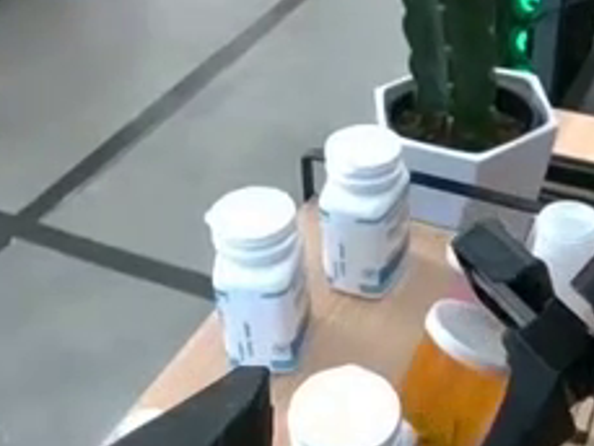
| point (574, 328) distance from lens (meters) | 0.30 |
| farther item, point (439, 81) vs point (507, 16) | point (507, 16) |
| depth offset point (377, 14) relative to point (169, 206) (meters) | 0.84 |
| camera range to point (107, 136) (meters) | 2.56 |
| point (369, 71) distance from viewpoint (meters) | 2.77 |
